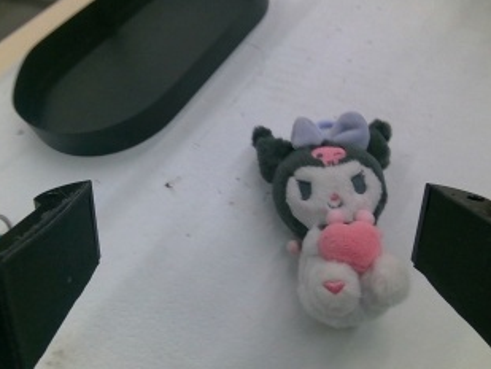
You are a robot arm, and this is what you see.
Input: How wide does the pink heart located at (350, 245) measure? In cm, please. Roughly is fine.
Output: 3
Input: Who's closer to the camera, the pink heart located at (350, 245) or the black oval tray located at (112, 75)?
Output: pink heart
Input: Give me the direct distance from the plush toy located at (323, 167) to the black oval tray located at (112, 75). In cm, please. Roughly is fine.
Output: 23
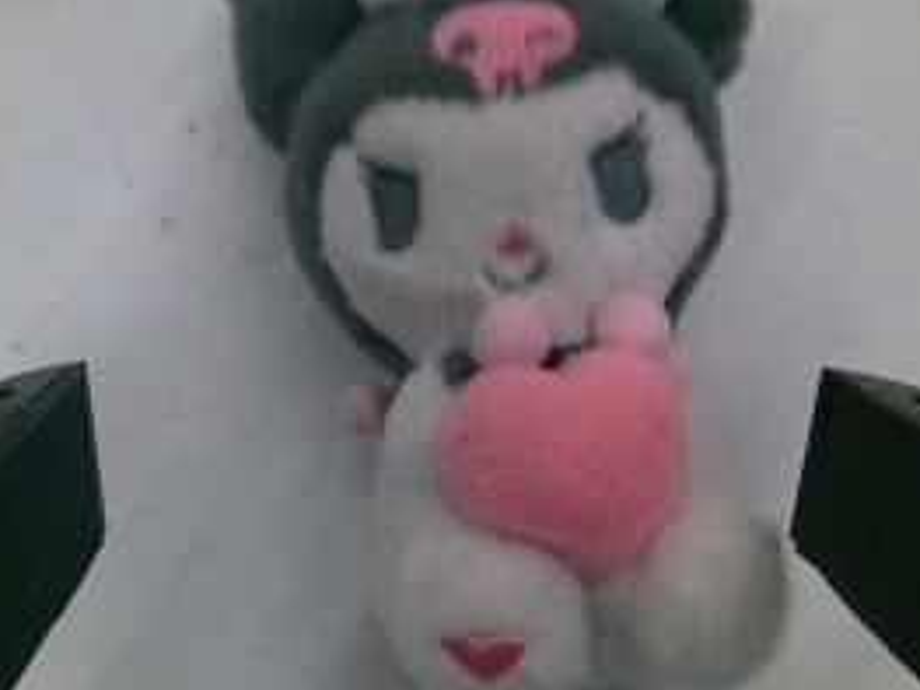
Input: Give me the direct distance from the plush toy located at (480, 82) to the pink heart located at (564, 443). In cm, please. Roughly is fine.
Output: 5
